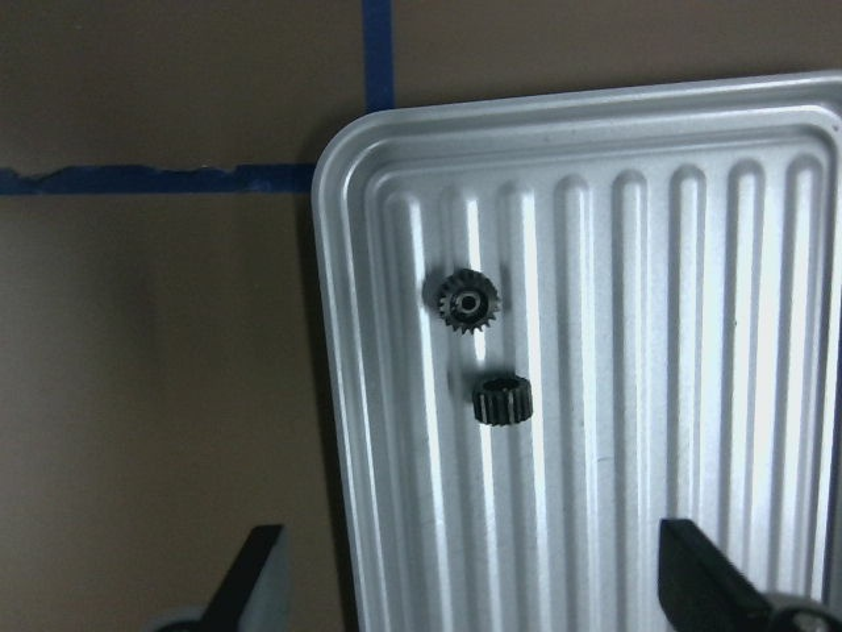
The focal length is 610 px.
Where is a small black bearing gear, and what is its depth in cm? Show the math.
Location: (469, 299)
Endpoints: (449, 276), (485, 325)
Size in pixels = sqrt((485 - 449)^2 + (325 - 276)^2) = 61 px
True size ≈ 2.1 cm
Distance = focal length * true size / size in pixels = 610 * 2.1 / 61 = 21.0 cm
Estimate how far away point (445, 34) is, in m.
0.21
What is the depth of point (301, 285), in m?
0.23
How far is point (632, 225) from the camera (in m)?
0.22
